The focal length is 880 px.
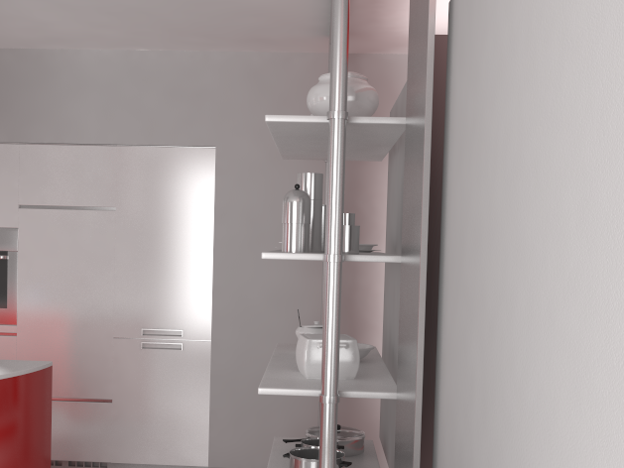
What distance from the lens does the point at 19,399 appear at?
3758 millimetres

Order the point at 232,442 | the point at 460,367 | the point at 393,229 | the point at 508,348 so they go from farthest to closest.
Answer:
the point at 232,442 → the point at 393,229 → the point at 460,367 → the point at 508,348

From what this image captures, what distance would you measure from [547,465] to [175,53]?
4344mm

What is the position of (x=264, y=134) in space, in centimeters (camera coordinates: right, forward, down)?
(-29, 529, -59)

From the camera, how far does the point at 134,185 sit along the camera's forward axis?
5291mm

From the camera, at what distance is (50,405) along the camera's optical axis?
13.3 ft

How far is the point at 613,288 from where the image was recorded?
1.11m

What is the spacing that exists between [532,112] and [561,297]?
391 mm

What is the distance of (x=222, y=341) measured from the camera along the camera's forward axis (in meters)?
5.28

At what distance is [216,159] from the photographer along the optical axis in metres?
5.29

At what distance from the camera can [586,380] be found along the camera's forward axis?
1197 mm

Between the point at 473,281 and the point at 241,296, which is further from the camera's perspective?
the point at 241,296

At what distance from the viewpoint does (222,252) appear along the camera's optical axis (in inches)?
208

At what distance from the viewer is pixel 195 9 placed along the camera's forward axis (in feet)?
14.3

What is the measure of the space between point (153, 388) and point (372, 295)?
144 cm

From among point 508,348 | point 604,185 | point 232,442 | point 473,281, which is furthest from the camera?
point 232,442

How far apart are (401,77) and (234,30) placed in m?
1.09

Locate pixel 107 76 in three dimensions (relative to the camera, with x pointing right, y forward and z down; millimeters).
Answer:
(-1231, 5301, -945)

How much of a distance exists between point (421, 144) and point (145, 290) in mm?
2998

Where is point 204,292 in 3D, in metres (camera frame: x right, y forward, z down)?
(-0.65, 5.28, 0.36)

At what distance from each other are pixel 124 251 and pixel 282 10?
181 centimetres

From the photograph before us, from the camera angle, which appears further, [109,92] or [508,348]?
[109,92]

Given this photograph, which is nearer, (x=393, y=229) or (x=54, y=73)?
(x=393, y=229)
